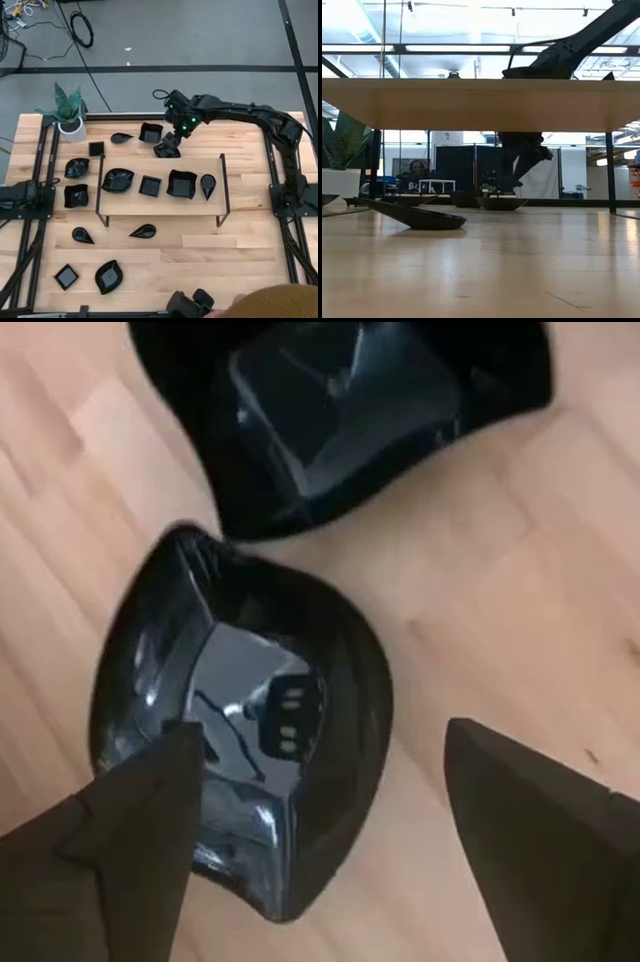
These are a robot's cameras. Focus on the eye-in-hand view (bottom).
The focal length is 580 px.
How far forward must the end effector still travel before its fingertips draw even with the leaf-shaped dish seen at column 242, row 714, in m? Leave out the unit.
0.044
left or right to line up w/ the leaf-shaped dish seen at column 242, row 714?
left
Fingertips: closer than 0.2 meters to the square dish seen at column 344, row 402?
Yes.
